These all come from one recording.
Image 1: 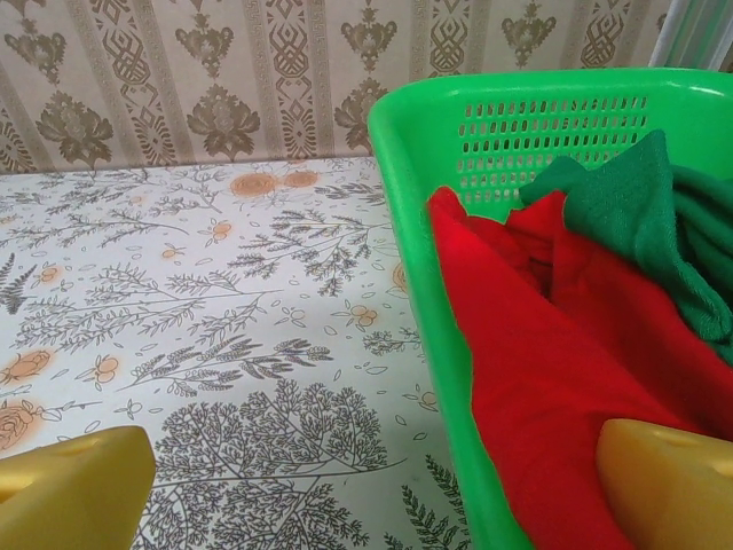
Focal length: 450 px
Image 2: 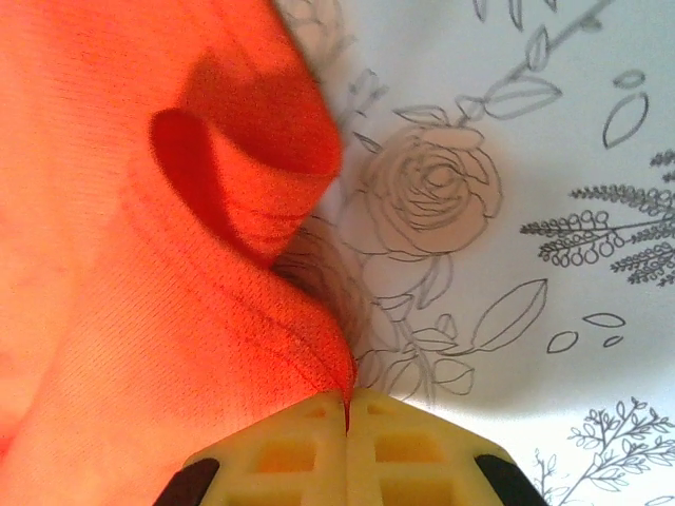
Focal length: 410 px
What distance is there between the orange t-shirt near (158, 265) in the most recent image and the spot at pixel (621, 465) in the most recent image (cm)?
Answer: 10.7 centimetres.
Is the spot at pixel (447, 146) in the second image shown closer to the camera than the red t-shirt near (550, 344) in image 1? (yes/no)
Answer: Yes.
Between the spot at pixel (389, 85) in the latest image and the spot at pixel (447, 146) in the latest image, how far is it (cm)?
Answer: 1.6 centimetres.
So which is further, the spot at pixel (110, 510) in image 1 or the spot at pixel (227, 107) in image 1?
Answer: The spot at pixel (227, 107) in image 1.
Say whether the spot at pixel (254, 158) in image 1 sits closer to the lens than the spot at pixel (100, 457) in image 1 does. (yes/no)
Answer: No.
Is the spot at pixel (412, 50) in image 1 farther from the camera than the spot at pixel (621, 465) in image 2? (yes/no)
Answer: Yes.
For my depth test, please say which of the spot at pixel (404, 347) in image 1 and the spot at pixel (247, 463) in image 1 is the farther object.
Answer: The spot at pixel (404, 347) in image 1.
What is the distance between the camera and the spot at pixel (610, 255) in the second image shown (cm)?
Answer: 7.4 centimetres.
